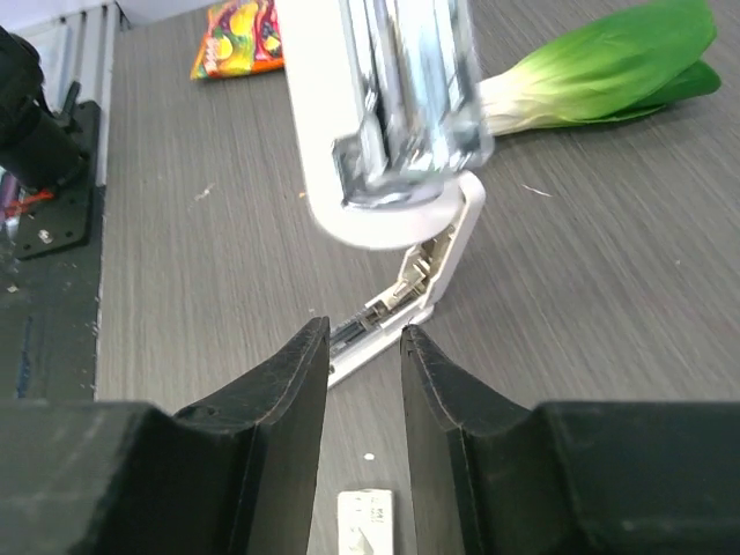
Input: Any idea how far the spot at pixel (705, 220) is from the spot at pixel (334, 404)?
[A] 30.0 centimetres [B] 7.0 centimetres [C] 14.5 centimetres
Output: A
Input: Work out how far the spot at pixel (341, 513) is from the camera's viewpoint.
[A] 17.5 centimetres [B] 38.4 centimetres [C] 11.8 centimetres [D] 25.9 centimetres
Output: D
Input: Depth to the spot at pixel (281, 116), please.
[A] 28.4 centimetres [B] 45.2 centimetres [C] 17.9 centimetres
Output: B
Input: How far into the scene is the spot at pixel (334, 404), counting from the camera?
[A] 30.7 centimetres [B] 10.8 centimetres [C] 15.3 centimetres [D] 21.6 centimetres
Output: A
